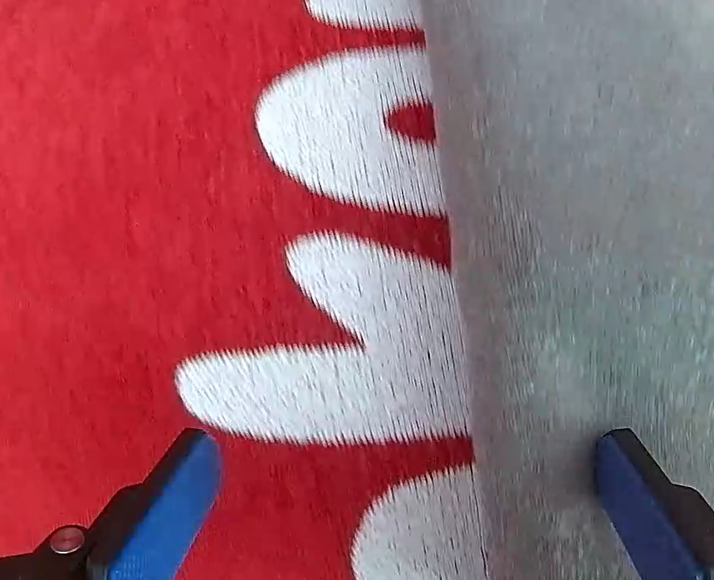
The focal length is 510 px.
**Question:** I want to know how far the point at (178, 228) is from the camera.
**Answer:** Roughly 172 millimeters

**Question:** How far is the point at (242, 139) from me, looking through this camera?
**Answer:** Roughly 177 millimeters

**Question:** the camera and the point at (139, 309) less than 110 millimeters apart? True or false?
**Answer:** False

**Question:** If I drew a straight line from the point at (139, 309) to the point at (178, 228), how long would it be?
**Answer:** Roughly 31 millimeters

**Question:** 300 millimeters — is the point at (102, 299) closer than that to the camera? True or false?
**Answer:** True

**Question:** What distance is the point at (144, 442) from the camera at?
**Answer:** Roughly 160 millimeters

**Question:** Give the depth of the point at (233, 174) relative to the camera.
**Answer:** Roughly 175 millimeters

